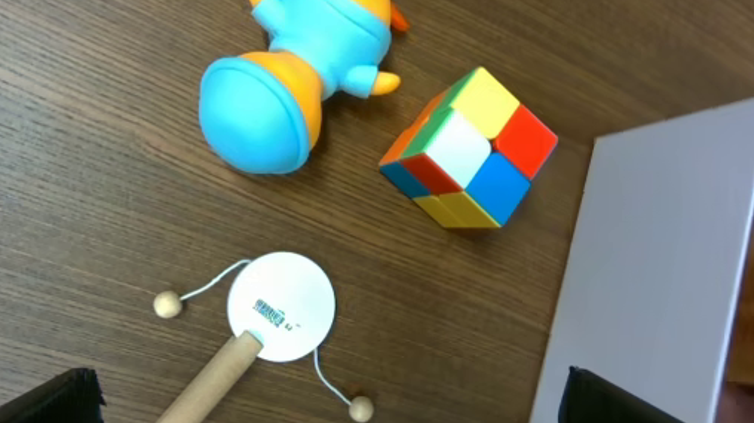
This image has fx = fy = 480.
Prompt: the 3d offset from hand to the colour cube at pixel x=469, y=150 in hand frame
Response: Estimate: 0.058 metres right, 0.010 metres up and 0.124 metres forward.

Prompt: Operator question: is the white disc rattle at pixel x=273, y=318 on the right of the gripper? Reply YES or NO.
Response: NO

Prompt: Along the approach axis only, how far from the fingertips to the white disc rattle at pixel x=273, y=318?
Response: Approximately 0.107 metres.

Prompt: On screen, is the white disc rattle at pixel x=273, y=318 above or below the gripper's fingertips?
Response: In the photo, the white disc rattle at pixel x=273, y=318 is above the gripper's fingertips.

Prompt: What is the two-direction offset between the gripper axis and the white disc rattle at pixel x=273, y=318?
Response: The sideways and vertical offset from the gripper's axis to the white disc rattle at pixel x=273, y=318 is 0.026 metres left and 0.063 metres down.

